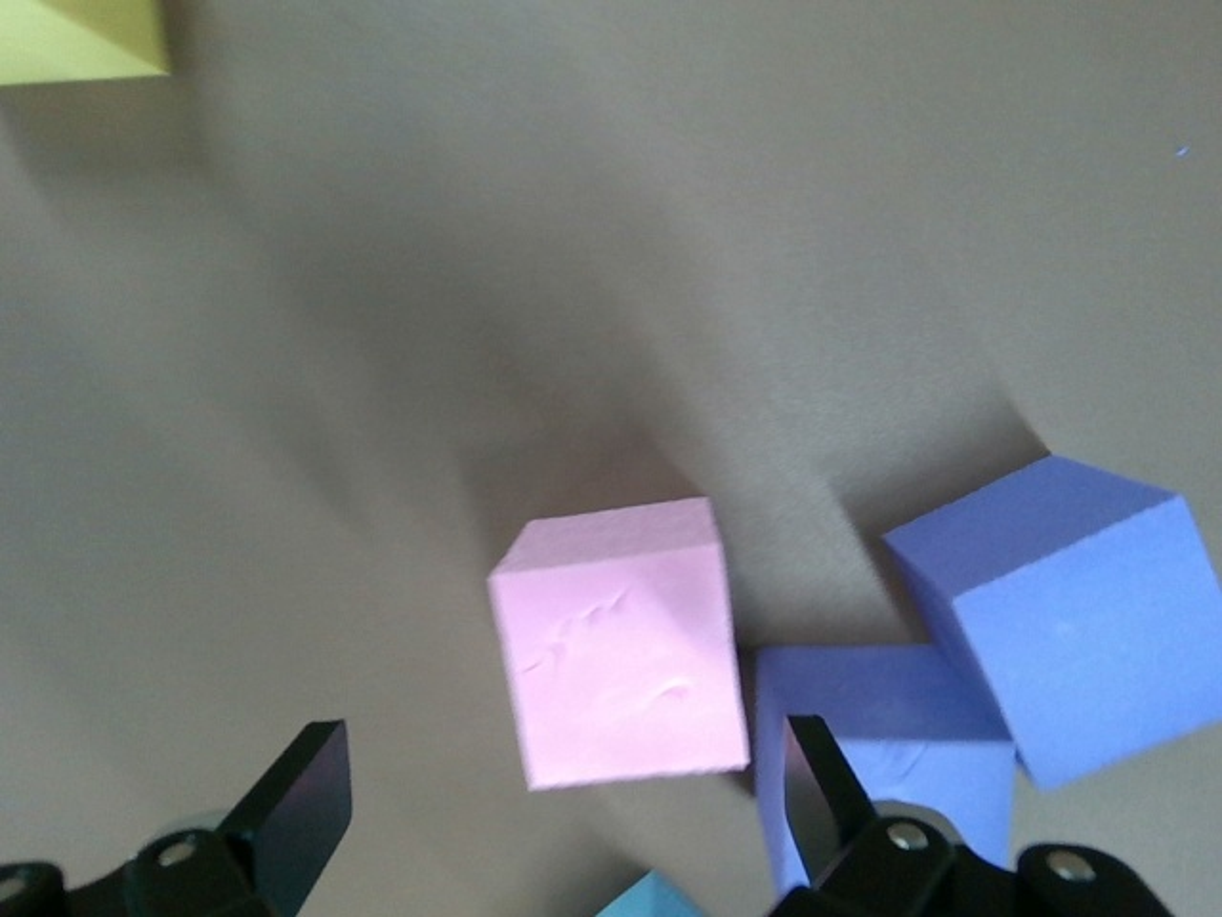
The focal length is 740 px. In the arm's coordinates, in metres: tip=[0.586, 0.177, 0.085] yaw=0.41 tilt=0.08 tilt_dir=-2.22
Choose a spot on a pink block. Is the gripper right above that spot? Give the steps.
Pink block: at (608, 600)
Going straight down, the gripper lands at: (581, 673)
Gap right in the picture ≈ 0.007 m
Gap up in the picture ≈ 0.020 m
Picture right, in the arm's axes = (cos(yaw), sin(yaw)) = (cos(0.41), sin(0.41)) = (0.917, 0.399)
Picture up, in the arm's axes = (-sin(yaw), cos(yaw)) = (-0.399, 0.917)
Move = gap right × picture right + gap up × picture up = 0.007 × (0.917, 0.399) + 0.020 × (-0.399, 0.917) = (-0.002, 0.021) m
Goal = tip + move = (0.586, 0.177) + (-0.002, 0.021) = (0.584, 0.198) m
Length of the move = √((-0.002)² + 0.021²) = 0.021 m
Lined up (within 0.02 m)? 0.021 ≥ 0.02, so no
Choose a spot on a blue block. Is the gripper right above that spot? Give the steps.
Blue block: at (1062, 581)
Going straight down, the gripper lands at: (581, 673)
Gap right in the picture ≈ 0.121 m
Gap up in the picture ≈ 0.024 m
Picture right, in the arm's axes = (cos(yaw), sin(yaw)) = (cos(0.41), sin(0.41)) = (0.917, 0.399)
Picture up, in the arm's axes = (-sin(yaw), cos(yaw)) = (-0.399, 0.917)
Move = gap right × picture right + gap up × picture up = 0.121 × (0.917, 0.399) + 0.024 × (-0.399, 0.917) = (0.101, 0.070) m
Goal = tip + move = (0.586, 0.177) + (0.101, 0.070) = (0.687, 0.247) m
Length of the move = √(0.101² + 0.070²) = 0.123 m
Lined up (within 0.02 m)? 0.123 ≥ 0.02, so no
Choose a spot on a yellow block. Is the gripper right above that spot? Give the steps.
Yellow block: at (52, 39)
Going straight down, the gripper lands at: (581, 673)
Gap right in the picture ≈ -0.149 m
Gap up in the picture ≈ 0.172 m
Picture right, in the arm's axes = (cos(yaw), sin(yaw)) = (cos(0.41), sin(0.41)) = (0.917, 0.399)
Picture up, in the arm's axes = (-sin(yaw), cos(yaw)) = (-0.399, 0.917)
Move = gap right × picture right + gap up × picture up = -0.149 × (0.917, 0.399) + 0.172 × (-0.399, 0.917) = (-0.205, 0.098) m
Goal = tip + move = (0.586, 0.177) + (-0.205, 0.098) = (0.381, 0.275) m
Length of the move = √((-0.205)² + 0.098²) = 0.227 m
Lined up (within 0.02 m)? 0.227 ≥ 0.02, so no
